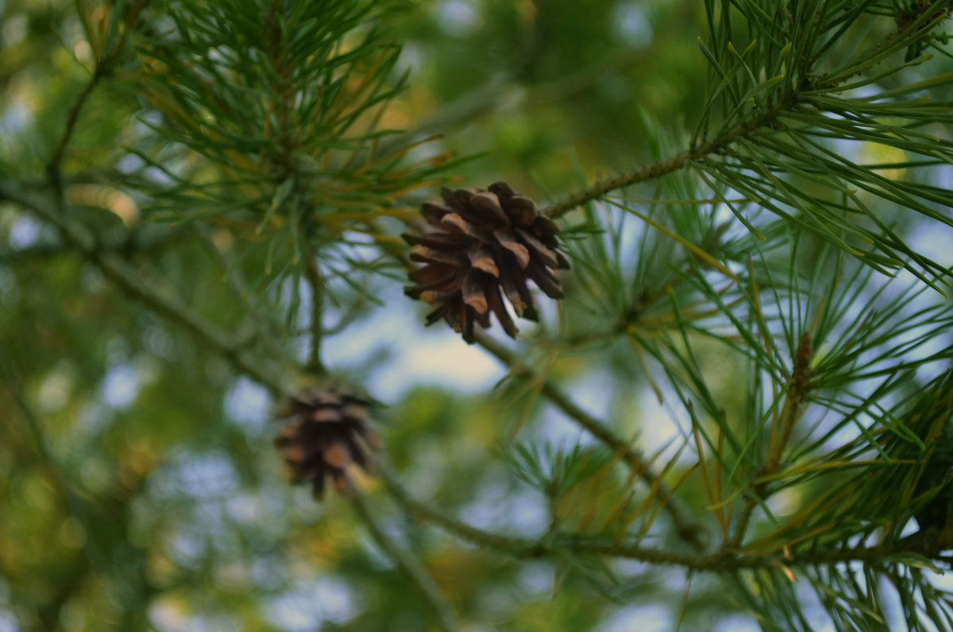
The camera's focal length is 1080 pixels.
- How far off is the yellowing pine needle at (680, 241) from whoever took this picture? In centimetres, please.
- About 29.6 cm
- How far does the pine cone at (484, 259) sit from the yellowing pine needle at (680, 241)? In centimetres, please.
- About 5.4 cm
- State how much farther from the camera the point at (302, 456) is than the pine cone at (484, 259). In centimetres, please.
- About 11.1 cm
